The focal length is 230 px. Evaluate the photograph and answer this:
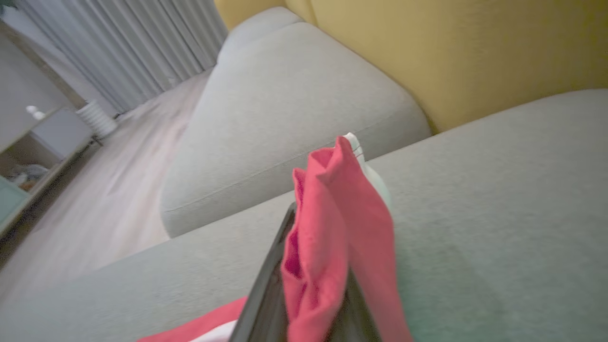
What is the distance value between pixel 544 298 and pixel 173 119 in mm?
2395

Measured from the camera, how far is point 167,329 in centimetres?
21.1

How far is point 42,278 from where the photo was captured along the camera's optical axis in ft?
3.647

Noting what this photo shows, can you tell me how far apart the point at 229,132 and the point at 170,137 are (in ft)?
5.040

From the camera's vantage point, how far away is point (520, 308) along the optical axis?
0.133 m

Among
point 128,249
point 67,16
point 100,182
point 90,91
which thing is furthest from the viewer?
point 90,91

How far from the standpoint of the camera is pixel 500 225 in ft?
0.557

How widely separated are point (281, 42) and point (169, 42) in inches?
107.42

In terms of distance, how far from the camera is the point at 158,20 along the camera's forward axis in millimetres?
2614

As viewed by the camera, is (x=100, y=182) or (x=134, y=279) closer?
(x=134, y=279)

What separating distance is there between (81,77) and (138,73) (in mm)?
669

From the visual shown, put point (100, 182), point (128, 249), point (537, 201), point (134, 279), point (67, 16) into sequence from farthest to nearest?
point (67, 16) > point (100, 182) > point (128, 249) > point (134, 279) > point (537, 201)

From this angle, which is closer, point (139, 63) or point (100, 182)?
point (100, 182)

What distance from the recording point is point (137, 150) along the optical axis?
1.855 m

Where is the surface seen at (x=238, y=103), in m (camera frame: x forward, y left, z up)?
(0.581, 0.165, 0.217)

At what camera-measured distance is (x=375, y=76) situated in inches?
18.57

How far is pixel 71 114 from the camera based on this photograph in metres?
2.133

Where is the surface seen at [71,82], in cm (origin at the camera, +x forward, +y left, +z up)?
(261.2, 272.2, 126.9)

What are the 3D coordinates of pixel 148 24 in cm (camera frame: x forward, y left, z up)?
(262.7, 180.4, 192.3)

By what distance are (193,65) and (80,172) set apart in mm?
1808

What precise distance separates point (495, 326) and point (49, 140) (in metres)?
2.898

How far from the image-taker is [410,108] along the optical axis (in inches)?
16.00

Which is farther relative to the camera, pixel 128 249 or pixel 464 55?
pixel 128 249
